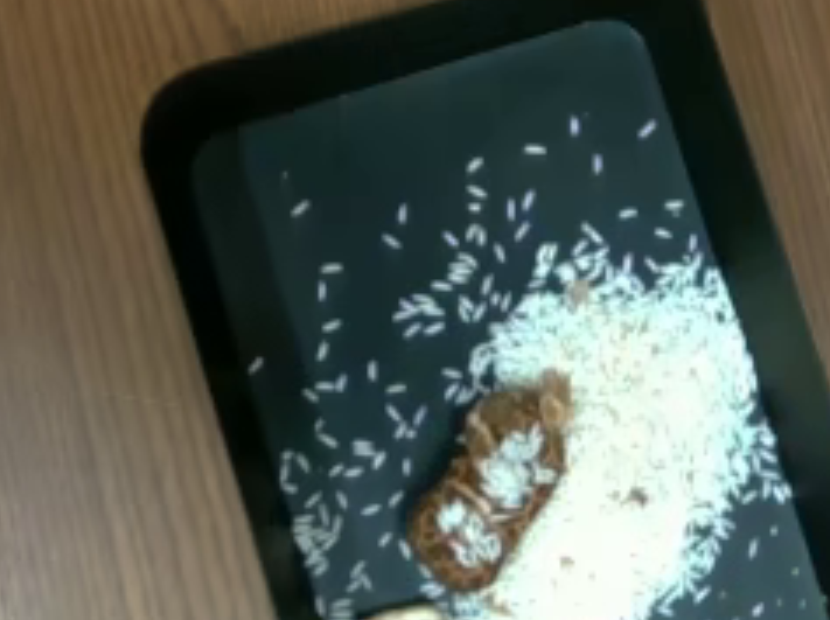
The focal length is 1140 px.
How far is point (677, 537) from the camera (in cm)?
38.8
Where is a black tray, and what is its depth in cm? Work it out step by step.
Pixel: (316, 134)
Edges: (248, 510), (811, 338)
Size in the image = √((811 − 248)² + (510 − 338)²) = 589 px
True size ≈ 19.9 cm
Depth = focal length × true size / size in the image = 1140 × 19.9 / 589 = 38.5 cm
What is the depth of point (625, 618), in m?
0.387
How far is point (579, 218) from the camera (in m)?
0.396
